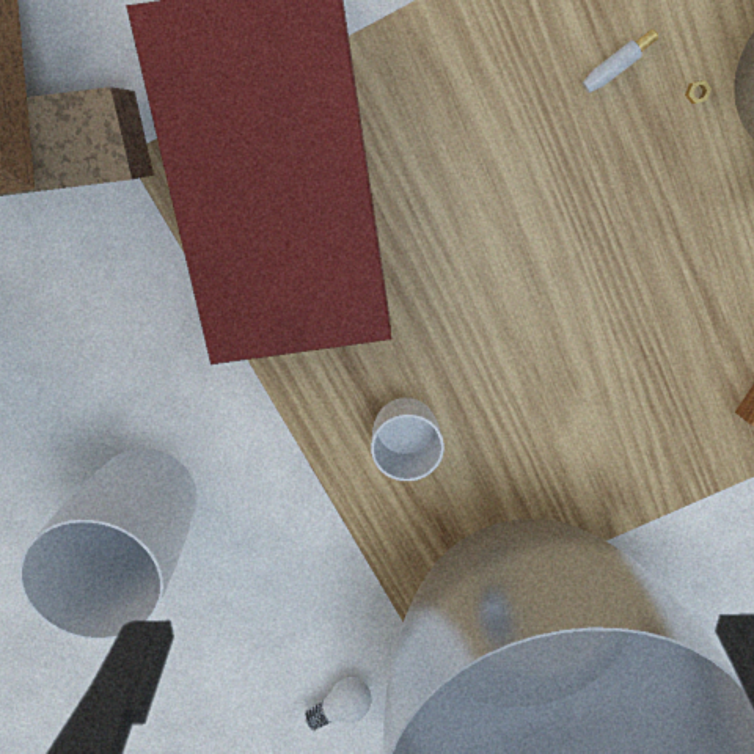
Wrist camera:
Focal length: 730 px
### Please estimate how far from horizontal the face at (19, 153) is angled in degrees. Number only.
90

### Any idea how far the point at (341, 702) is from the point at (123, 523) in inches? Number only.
8

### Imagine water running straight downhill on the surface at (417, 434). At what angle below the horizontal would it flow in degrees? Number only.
0

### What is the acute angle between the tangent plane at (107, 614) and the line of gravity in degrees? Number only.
1

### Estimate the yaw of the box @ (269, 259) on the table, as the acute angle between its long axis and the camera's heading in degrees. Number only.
8

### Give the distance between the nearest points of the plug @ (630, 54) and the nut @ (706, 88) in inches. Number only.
1

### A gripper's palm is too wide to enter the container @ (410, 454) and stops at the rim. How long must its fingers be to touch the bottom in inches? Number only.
1

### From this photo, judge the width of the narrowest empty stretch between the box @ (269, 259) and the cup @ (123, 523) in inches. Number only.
3

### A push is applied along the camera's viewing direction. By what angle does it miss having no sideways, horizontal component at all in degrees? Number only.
19

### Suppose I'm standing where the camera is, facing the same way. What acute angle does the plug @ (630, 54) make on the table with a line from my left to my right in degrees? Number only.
38

